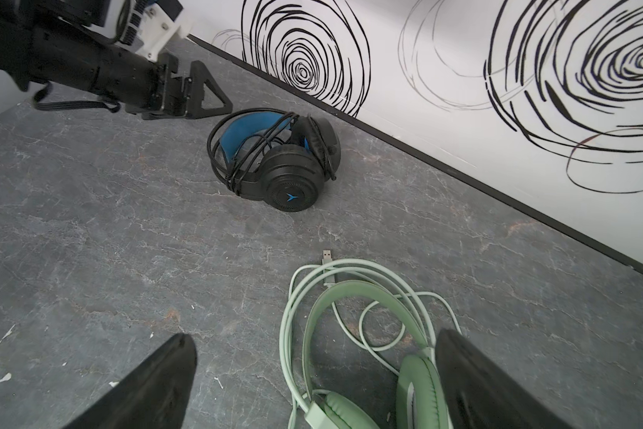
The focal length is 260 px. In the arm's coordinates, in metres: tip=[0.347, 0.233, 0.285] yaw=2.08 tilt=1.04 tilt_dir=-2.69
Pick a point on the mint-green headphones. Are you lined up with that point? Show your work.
Mint-green headphones: at (422, 412)
Spot straight below the gripper: (290, 365)
Error right in the image ≈ 0.124 m
Error up in the image ≈ -0.037 m
Image right, in the arm's axes = (cos(yaw), sin(yaw)) = (cos(2.08), sin(2.08)) = (-0.487, 0.873)
Image up, in the arm's axes = (-sin(yaw), cos(yaw)) = (-0.873, -0.487)
Move = error right × image right + error up × image up = 0.124 × (-0.487, 0.873) + (-0.037) × (-0.873, -0.487) = (-0.028, 0.126) m
Goal = tip + move = (0.347, 0.233) + (-0.028, 0.126) = (0.319, 0.359) m
Distance to move = √((-0.028)² + 0.126²) = 0.129 m
Lined up (within 0.02 m)? 0.129 ≥ 0.02, so no
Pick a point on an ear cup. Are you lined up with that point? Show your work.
Ear cup: at (419, 375)
Spot straight below the gripper: (290, 365)
Error right in the image ≈ 0.132 m
Error up in the image ≈ -0.010 m
Image right, in the arm's axes = (cos(yaw), sin(yaw)) = (cos(2.08), sin(2.08)) = (-0.487, 0.873)
Image up, in the arm's axes = (-sin(yaw), cos(yaw)) = (-0.873, -0.487)
Move = error right × image right + error up × image up = 0.132 × (-0.487, 0.873) + (-0.010) × (-0.873, -0.487) = (-0.056, 0.120) m
Goal = tip + move = (0.347, 0.233) + (-0.056, 0.120) = (0.291, 0.353) m
Distance to move = √((-0.056)² + 0.120²) = 0.132 m
Lined up (within 0.02 m)? 0.132 ≥ 0.02, so no
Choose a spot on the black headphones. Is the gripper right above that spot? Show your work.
Black headphones: at (312, 142)
Spot straight below the gripper: (290, 365)
Error right in the image ≈ 0.016 m
Error up in the image ≈ 0.259 m
Image right, in the arm's axes = (cos(yaw), sin(yaw)) = (cos(2.08), sin(2.08)) = (-0.487, 0.873)
Image up, in the arm's axes = (-sin(yaw), cos(yaw)) = (-0.873, -0.487)
Move = error right × image right + error up × image up = 0.016 × (-0.487, 0.873) + 0.259 × (-0.873, -0.487) = (-0.234, -0.112) m
Goal = tip + move = (0.347, 0.233) + (-0.234, -0.112) = (0.113, 0.121) m
Distance to move = √((-0.234)² + (-0.112)²) = 0.259 m
Lined up (within 0.02 m)? 0.259 ≥ 0.02, so no
